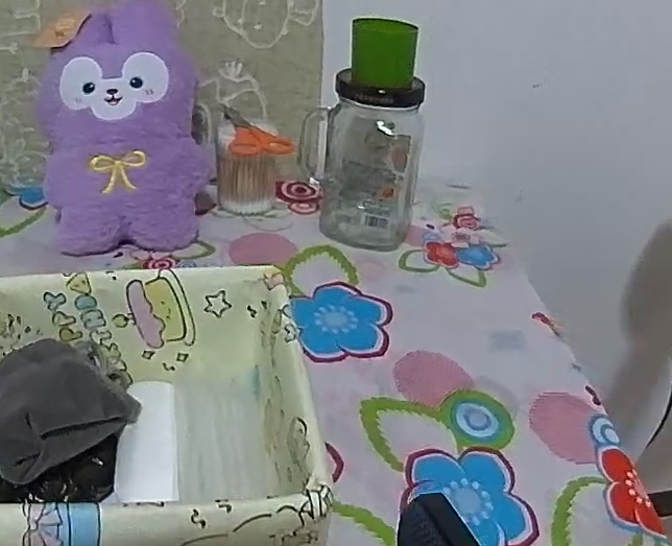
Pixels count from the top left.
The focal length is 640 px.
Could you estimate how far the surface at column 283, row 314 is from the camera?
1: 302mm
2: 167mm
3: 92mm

1

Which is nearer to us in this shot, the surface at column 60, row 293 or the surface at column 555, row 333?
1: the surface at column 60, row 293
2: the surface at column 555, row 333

1

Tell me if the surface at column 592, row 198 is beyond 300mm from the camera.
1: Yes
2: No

1

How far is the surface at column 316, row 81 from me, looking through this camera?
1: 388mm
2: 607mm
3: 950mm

2

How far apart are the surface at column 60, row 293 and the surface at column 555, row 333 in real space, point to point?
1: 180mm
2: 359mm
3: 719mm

2

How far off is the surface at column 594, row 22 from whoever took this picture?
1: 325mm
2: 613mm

2

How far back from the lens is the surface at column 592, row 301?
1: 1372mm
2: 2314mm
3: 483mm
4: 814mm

4

